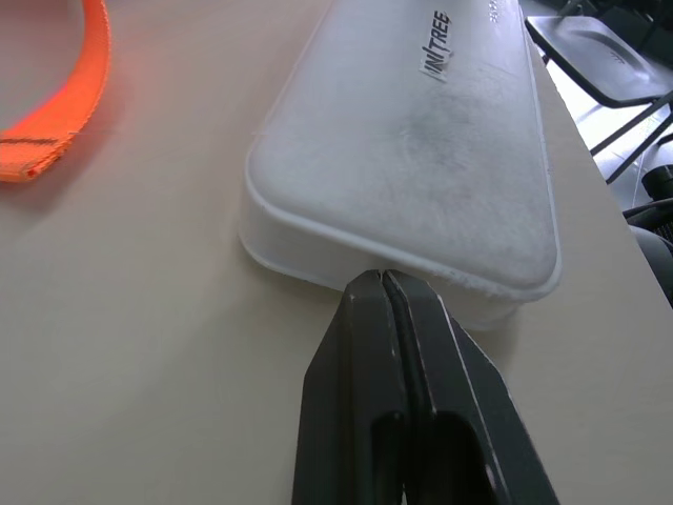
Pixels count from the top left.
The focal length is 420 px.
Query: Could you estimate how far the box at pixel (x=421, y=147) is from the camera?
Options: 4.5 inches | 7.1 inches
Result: 4.5 inches
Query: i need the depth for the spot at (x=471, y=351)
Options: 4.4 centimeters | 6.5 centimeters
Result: 6.5 centimeters
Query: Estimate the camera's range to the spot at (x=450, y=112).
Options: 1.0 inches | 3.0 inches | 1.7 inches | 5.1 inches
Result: 5.1 inches
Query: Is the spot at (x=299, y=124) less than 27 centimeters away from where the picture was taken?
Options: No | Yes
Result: Yes
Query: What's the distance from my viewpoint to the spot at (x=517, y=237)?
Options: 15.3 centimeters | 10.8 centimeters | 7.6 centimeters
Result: 10.8 centimeters
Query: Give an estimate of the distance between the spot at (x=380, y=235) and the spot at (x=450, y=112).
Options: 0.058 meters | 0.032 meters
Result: 0.058 meters
